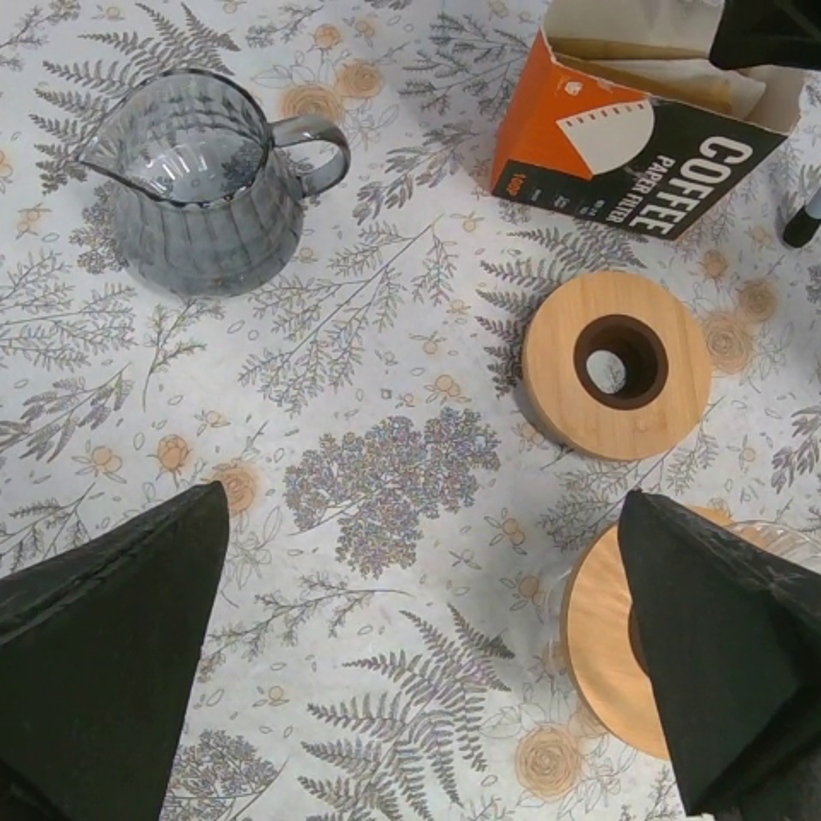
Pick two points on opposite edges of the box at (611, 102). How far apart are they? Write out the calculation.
Physical span ~ 14.2 cm
Edges: (521, 80), (778, 143)
Apparent span = sqrt((778 - 521)**2 + (143 - 80)**2) = 265 px
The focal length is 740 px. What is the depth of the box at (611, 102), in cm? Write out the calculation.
Depth = focal length * physical span / apparent span = 740 * 14.2 / 265 = 39.7 cm
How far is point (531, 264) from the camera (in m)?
0.483
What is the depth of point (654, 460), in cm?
46.9
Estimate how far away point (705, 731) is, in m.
0.106
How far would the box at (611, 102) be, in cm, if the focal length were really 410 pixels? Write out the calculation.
Depth = focal length * physical span / apparent span = 410 * 14.2 / 265 = 22.0 cm
